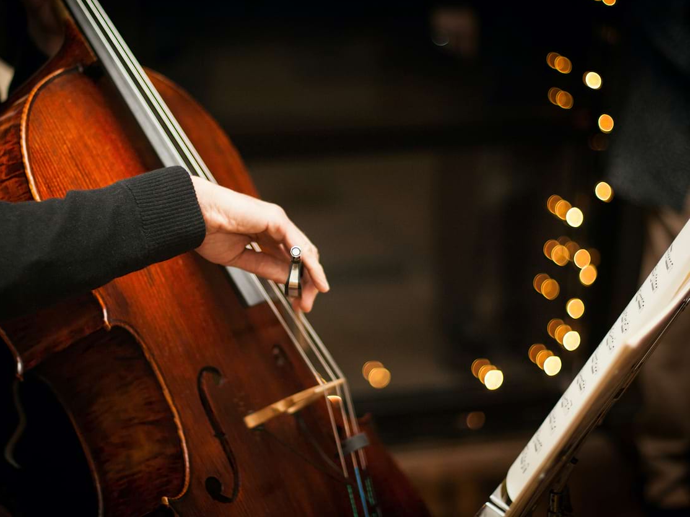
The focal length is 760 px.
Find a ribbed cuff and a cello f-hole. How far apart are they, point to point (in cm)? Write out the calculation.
Ribbed cuff: pixel (168, 212), depth: about 74.8 cm
Cello f-hole: pixel (218, 434), depth: about 82.5 cm
Gap in the image plane: about 23.9 cm
Depth gap = 82.5 - 74.8 = 7.7 cm
Total distance = sqrt(gap in the image plane^2 + depth gap^2) = sqrt(23.9^2 + 7.7^2) = 25.1 cm
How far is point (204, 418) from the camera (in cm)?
82.7
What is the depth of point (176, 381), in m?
0.822
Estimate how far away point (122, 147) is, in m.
0.885
